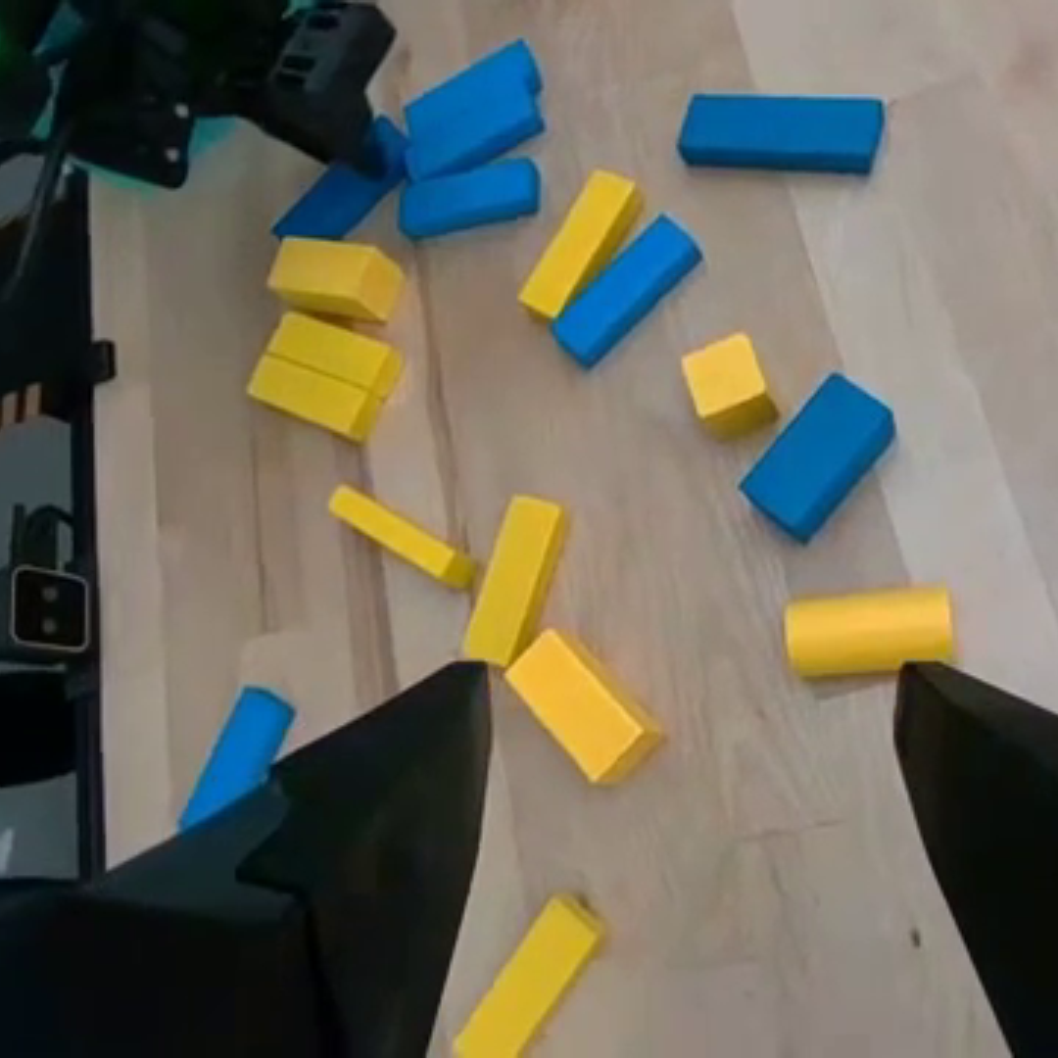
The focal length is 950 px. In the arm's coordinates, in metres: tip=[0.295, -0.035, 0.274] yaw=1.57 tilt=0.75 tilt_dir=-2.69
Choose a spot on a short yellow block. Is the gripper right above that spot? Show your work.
Short yellow block: pixel (601, 724)
Going straight down, the gripper lands at: (924, 785)
Offset right in the image ~ -0.118 m
Offset up in the image ~ 0.024 m
Image right, in the arm's axes = (cos(yaw), sin(yaw)) = (cos(1.57), sin(1.57)) = (0.001, 1.000)
Image up, in the arm's axes = (-sin(yaw), cos(yaw)) = (-1.000, 0.001)
Move = offset right * image right + offset up * image up = -0.118 * (0.001, 1.000) + 0.024 * (-1.000, 0.001) = (-0.024, -0.118) m
New position = tip + move = (0.295, -0.035) + (-0.024, -0.118) = (0.271, -0.153) m
Distance to move = sqrt((-0.024)**2 + (-0.118)**2) = 0.120 m
Lined up (within 0.02 m)? 0.120 >= 0.02, so no
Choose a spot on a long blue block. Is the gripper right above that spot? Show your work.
Long blue block: pixel (648, 268)
Going straight down, the gripper lands at: (924, 785)
Offset right in the image ~ -0.098 m
Offset up in the image ~ 0.229 m
Image right, in the arm's axes = (cos(yaw), sin(yaw)) = (cos(1.57), sin(1.57)) = (0.001, 1.000)
Image up, in the arm's axes = (-sin(yaw), cos(yaw)) = (-1.000, 0.001)
Move = offset right * image right + offset up * image up = -0.098 * (0.001, 1.000) + 0.229 * (-1.000, 0.001) = (-0.229, -0.098) m
New position = tip + move = (0.295, -0.035) + (-0.229, -0.098) = (0.066, -0.133) m
Distance to move = sqrt((-0.229)**2 + (-0.098)**2) = 0.249 m
Lined up (within 0.02 m)? 0.249 >= 0.02, so no
